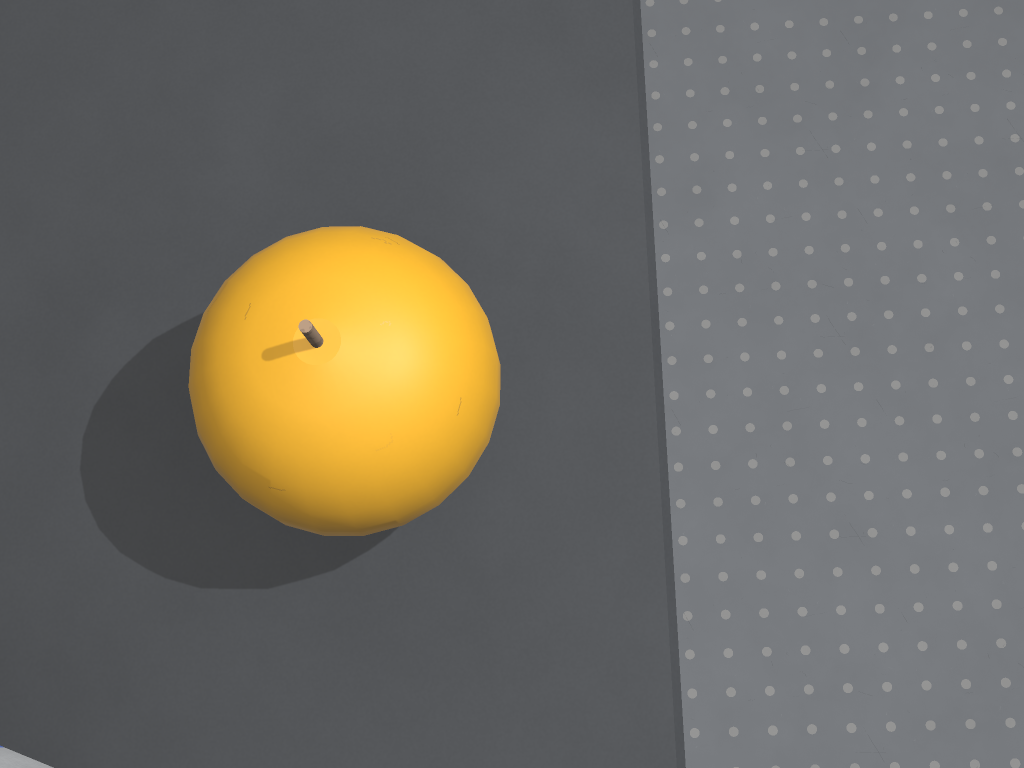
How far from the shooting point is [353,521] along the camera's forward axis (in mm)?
283

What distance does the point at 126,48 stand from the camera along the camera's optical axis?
0.356m

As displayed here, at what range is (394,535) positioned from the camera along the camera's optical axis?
1.049ft

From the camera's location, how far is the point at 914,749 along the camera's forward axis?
109.1 cm

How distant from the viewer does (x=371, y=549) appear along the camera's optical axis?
31.9 centimetres

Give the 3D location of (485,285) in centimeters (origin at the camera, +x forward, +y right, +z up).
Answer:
(33.3, -0.6, 2.3)

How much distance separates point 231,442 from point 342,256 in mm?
42

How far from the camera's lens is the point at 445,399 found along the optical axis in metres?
0.275

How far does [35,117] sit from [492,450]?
143 mm

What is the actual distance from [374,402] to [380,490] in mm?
19

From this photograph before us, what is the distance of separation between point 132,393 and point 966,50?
1.061m

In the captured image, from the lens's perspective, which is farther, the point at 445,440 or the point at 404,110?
the point at 404,110

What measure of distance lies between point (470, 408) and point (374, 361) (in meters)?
0.023

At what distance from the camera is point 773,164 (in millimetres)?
1220

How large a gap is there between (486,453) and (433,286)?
5.5cm

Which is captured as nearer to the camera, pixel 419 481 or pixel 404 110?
pixel 419 481

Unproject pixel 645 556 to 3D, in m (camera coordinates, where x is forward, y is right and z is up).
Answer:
(0.314, 0.030, -0.038)

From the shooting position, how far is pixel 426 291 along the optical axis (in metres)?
0.279

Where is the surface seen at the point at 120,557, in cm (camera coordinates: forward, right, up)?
(32.3, -8.9, -4.0)

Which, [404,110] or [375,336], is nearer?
[375,336]

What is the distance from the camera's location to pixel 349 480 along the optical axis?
0.273m
